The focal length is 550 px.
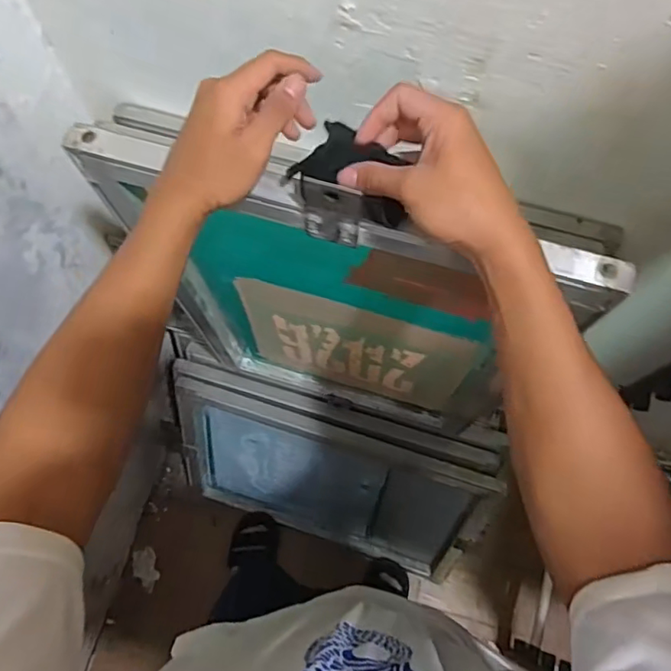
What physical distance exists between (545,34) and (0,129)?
1.976ft

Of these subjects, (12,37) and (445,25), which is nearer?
(445,25)

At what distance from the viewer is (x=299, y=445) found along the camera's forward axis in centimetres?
117.2

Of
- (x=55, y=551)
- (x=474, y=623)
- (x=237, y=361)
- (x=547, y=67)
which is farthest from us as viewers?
(x=474, y=623)

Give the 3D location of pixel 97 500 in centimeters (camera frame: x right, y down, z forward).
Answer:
(-15.3, 10.6, 35.1)

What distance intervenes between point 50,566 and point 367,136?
33.0cm

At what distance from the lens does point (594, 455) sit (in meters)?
0.330

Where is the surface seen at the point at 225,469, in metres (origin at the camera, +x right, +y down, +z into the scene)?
(-0.260, 0.318, 1.301)

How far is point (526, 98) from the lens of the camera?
551mm

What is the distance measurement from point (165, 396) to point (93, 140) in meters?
0.937

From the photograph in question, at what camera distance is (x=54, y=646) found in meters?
0.272

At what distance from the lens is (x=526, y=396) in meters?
0.355

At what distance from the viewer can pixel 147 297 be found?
37.5cm

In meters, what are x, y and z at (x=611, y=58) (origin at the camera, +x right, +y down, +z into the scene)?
(0.245, -0.245, 0.485)

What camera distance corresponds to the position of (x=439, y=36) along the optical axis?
516 millimetres

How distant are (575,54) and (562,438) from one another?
35.9 centimetres

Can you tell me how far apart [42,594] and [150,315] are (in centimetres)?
17.7

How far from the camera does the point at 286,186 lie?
441mm

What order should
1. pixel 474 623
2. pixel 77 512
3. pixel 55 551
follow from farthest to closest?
pixel 474 623 > pixel 77 512 > pixel 55 551

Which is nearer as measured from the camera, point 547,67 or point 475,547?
point 547,67

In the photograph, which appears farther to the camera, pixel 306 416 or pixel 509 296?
pixel 306 416

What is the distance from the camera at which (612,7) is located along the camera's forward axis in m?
0.445

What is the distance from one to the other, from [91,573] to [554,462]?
3.709 ft
